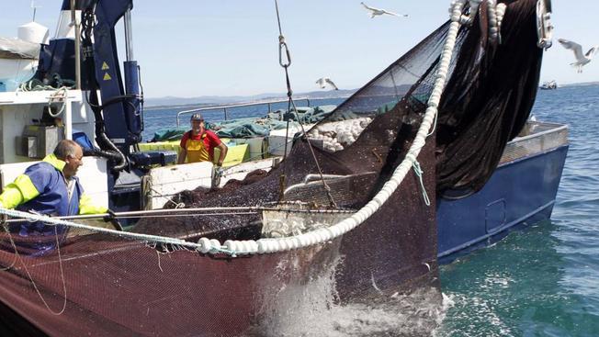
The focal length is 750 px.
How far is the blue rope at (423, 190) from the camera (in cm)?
625.0
